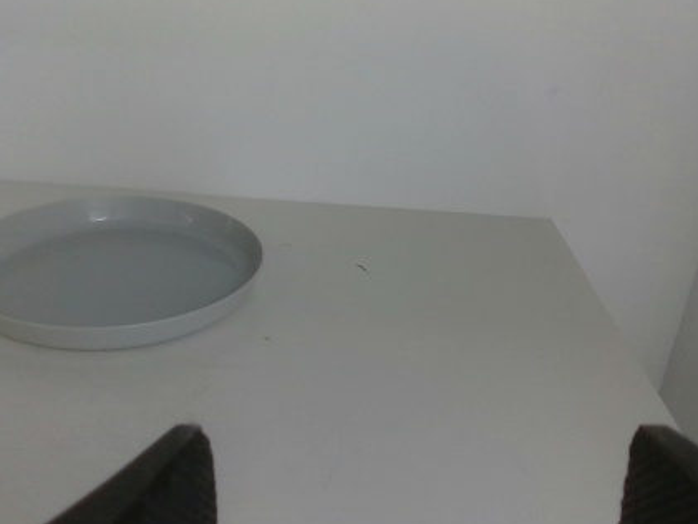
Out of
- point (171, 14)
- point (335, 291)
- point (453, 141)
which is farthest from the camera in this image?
point (453, 141)

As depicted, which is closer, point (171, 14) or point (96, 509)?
point (96, 509)

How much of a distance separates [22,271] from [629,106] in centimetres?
48.2

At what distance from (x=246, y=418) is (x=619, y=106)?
422 millimetres

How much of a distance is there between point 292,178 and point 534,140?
210 millimetres

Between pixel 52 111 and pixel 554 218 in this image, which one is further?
pixel 554 218

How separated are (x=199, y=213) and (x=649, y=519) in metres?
0.498

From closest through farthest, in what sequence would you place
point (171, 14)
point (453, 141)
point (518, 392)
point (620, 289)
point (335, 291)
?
1. point (518, 392)
2. point (335, 291)
3. point (171, 14)
4. point (453, 141)
5. point (620, 289)

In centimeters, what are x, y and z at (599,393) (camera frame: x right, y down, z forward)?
(14.5, 7.7, 42.9)

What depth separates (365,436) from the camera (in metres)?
0.380

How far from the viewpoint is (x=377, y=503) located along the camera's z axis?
1.112ft

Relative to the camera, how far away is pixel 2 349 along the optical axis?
42.4cm

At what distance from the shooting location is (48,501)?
326 mm

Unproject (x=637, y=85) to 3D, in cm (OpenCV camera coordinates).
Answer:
(23.8, -14.6, 61.3)

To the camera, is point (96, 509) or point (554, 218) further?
point (554, 218)

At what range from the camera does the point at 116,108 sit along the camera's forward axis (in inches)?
24.47

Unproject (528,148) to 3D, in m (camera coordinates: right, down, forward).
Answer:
(0.154, -0.097, 0.639)

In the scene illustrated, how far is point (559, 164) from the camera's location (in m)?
0.647

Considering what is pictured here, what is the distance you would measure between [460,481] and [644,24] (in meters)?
0.417

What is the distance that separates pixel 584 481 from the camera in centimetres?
36.2

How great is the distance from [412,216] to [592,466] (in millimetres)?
322

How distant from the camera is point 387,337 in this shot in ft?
1.536

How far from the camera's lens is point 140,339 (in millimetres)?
429
